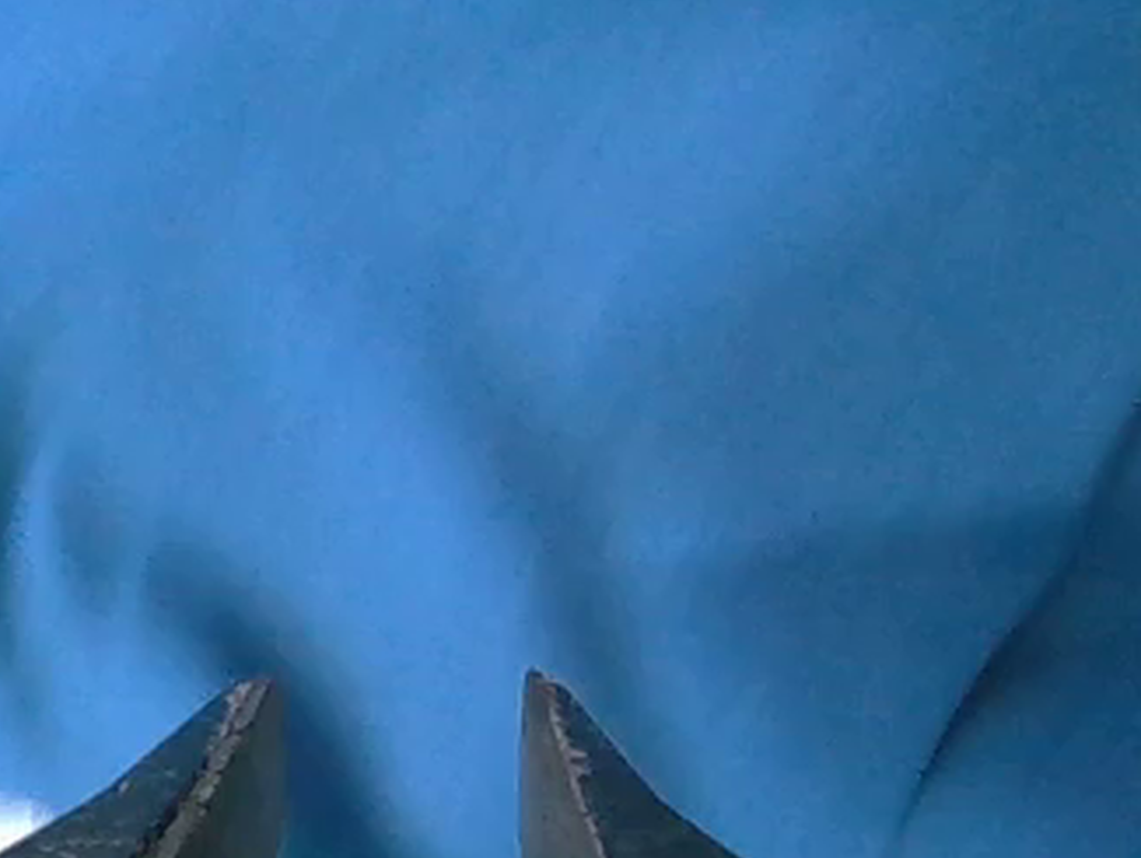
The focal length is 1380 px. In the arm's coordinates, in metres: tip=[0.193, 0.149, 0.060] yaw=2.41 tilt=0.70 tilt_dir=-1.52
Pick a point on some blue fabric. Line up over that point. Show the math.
Blue fabric: pixel (841, 236)
Going straight down, the gripper lands at: (591, 564)
Error right in the image ≈ 0.029 m
Error up in the image ≈ 0.047 m
Image right, in the arm's axes = (cos(yaw), sin(yaw)) = (cos(2.41), sin(2.41)) = (-0.744, 0.668)
Image up, in the arm's axes = (-sin(yaw), cos(yaw)) = (-0.668, -0.744)
Move = error right × image right + error up × image up = 0.029 × (-0.744, 0.668) + 0.047 × (-0.668, -0.744) = (-0.053, -0.016) m
Target = tip + move = (0.193, 0.149) + (-0.053, -0.016) = (0.140, 0.133) m
Length of the move = √((-0.053)² + (-0.016)²) = 0.055 m
Lined up before the move (within 0.02 m)? 0.055 ≥ 0.02, so no
